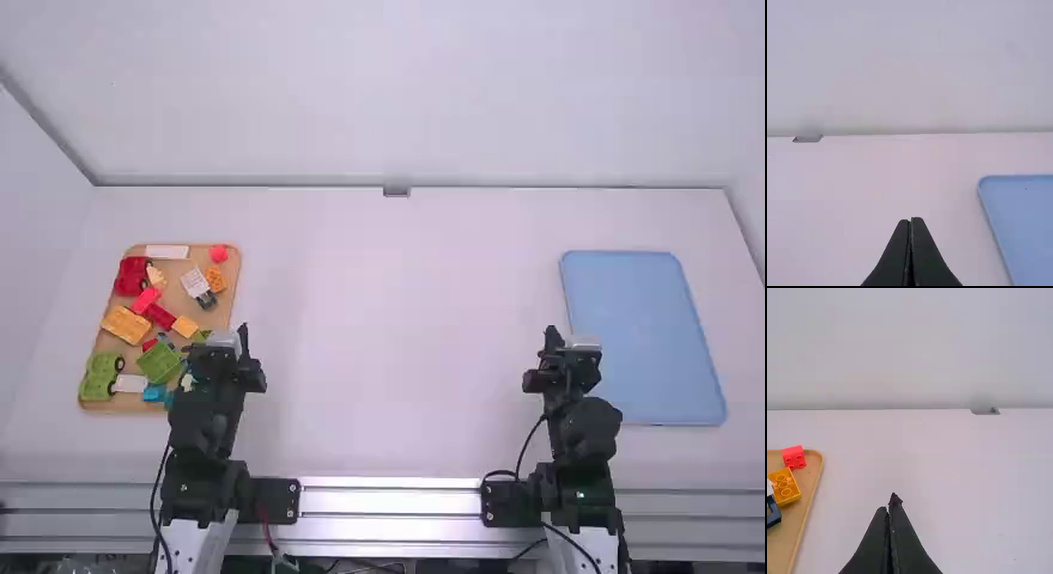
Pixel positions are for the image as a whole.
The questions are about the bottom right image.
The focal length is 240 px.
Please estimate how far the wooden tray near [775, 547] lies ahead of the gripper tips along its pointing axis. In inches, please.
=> approx. 4.5 inches
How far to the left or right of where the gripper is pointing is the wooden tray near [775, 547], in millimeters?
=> left 133 millimeters
